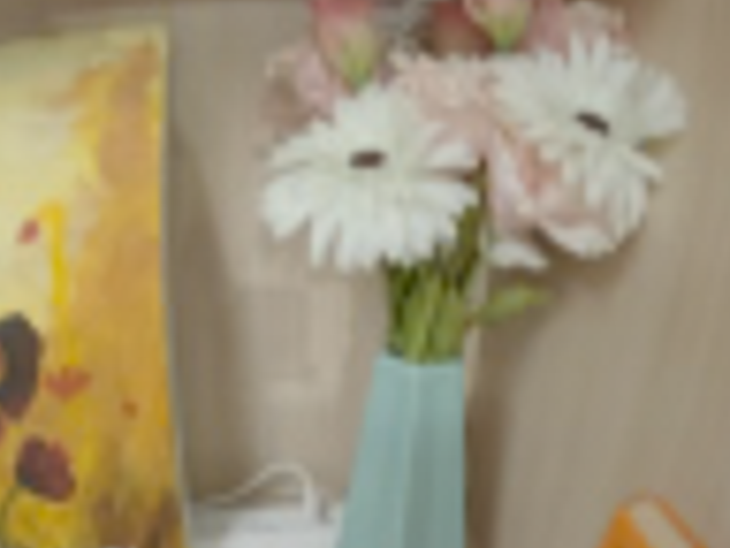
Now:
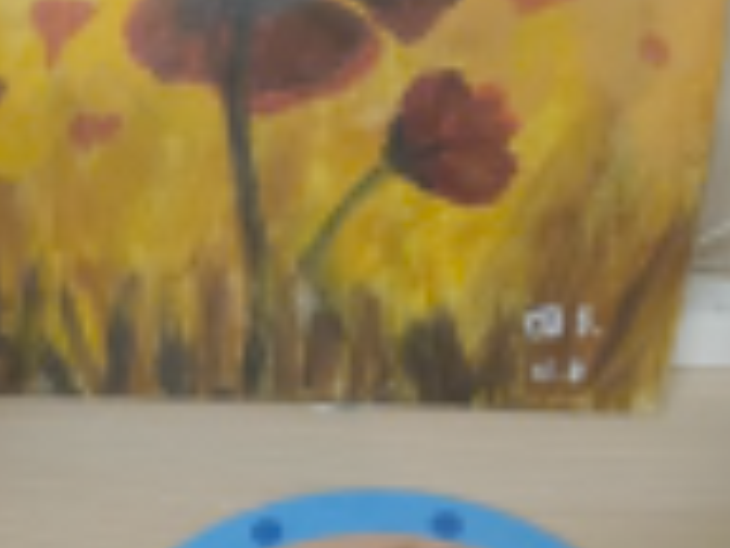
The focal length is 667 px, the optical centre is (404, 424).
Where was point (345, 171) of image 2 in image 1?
[1, 488]
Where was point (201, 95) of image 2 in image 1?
out of view
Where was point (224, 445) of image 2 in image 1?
out of view
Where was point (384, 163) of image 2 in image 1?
[17, 484]
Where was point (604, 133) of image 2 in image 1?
[114, 457]
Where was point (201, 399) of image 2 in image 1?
out of view
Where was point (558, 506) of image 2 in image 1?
out of view
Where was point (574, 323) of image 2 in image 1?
out of view
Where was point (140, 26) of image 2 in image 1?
out of view
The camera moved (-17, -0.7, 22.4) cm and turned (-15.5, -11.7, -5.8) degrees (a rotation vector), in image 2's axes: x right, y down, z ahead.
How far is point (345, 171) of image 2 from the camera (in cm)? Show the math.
Same point in image 1: (1, 488)
Lens distortion: too large to triangulate
Depth ≈ 22.0 cm
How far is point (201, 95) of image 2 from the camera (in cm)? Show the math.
Same point in image 1: out of view, so can't triangulate
Depth ≈ 20.4 cm
